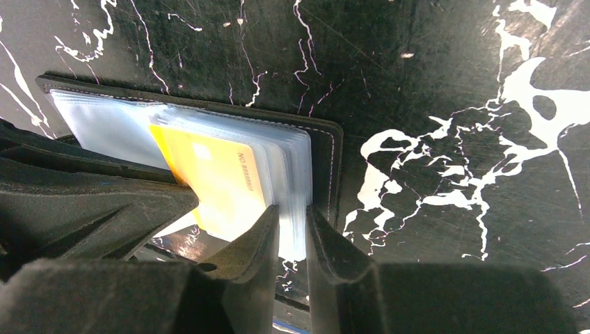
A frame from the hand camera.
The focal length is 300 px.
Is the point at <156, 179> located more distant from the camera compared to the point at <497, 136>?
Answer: Yes.
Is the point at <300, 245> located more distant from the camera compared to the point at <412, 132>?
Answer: Yes.
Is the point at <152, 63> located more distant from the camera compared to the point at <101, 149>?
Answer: No.
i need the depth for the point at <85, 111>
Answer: Around 15.3 cm.
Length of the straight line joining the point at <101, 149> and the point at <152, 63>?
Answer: Around 7.5 cm.
